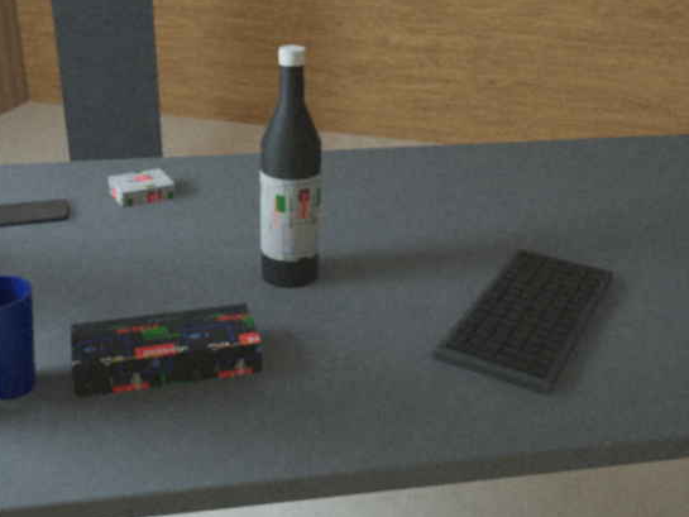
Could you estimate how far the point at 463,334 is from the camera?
93.5 cm

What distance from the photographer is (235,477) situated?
73.4 cm

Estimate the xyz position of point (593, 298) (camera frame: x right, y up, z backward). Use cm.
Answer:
(30.8, -5.0, -102.7)

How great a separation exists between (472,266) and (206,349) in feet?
1.42

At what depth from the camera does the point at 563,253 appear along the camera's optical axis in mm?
1171

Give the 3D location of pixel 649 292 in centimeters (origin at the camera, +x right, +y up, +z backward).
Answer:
(39.4, -4.4, -107.7)

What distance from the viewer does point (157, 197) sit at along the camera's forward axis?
4.192 ft

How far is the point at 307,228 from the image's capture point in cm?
101.7

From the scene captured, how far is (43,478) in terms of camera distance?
2.358 ft

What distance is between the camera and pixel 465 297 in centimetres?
104.5

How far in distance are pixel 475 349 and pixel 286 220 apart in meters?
0.28

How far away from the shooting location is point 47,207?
4.019ft

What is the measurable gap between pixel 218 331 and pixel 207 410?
9.4cm

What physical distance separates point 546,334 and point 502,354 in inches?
2.89

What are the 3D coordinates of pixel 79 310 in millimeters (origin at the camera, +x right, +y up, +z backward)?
(-325, -64, -977)

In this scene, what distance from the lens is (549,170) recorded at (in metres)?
1.47
